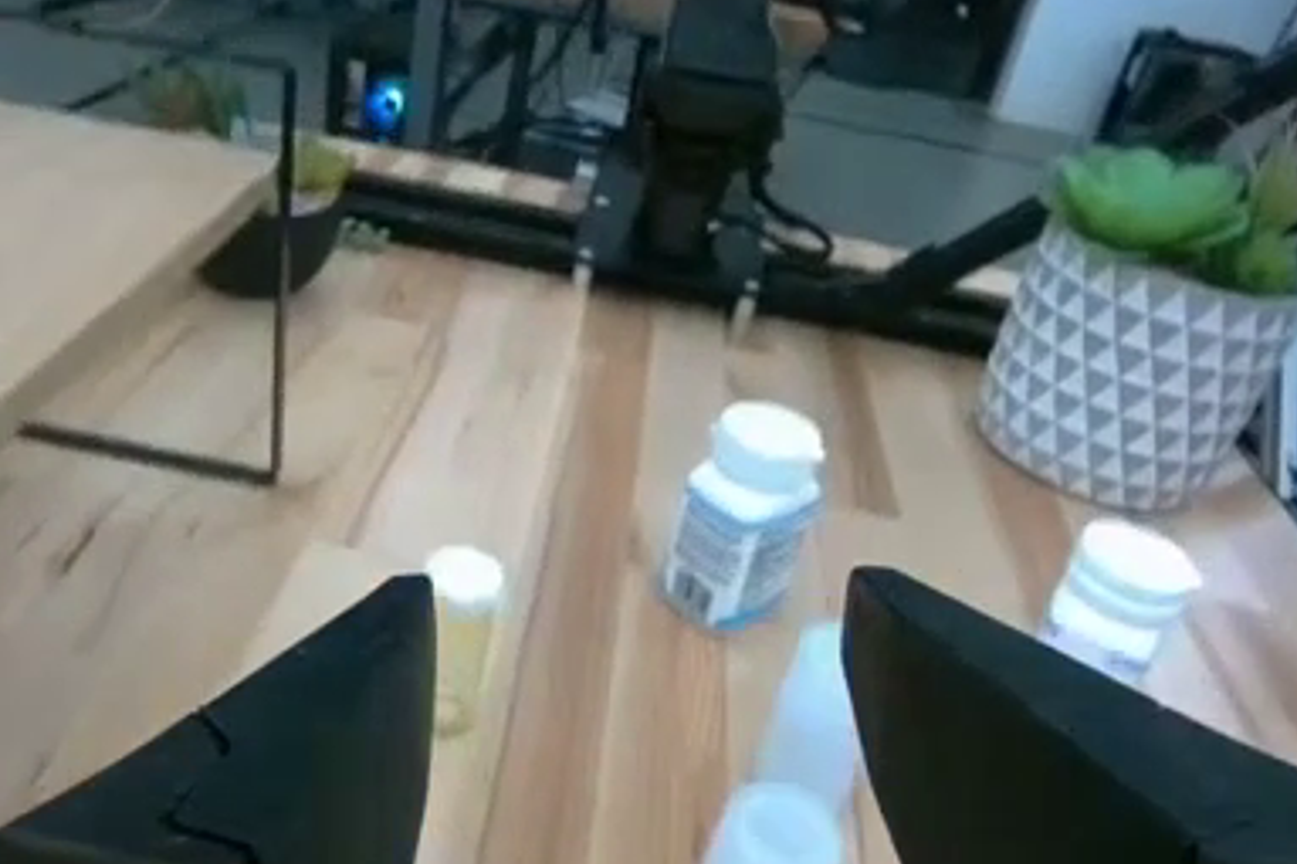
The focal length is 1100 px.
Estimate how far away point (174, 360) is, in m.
0.56
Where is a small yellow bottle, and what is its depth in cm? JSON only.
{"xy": [465, 570], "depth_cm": 35.4}
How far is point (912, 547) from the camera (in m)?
0.52
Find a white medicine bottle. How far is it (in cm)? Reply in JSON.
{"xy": [750, 506], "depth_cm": 41.5}
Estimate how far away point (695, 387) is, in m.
0.63
